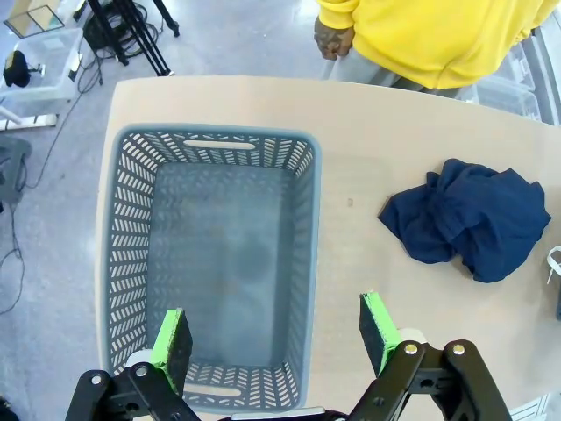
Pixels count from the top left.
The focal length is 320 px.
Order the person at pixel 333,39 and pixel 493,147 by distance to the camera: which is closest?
pixel 493,147
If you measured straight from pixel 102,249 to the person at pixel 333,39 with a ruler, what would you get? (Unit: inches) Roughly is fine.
23 in
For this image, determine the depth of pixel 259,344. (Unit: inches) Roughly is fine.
16 in
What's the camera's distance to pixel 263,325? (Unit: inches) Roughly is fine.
16 in
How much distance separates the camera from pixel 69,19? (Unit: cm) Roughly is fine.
126 cm
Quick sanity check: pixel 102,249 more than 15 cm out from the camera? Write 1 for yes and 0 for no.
1
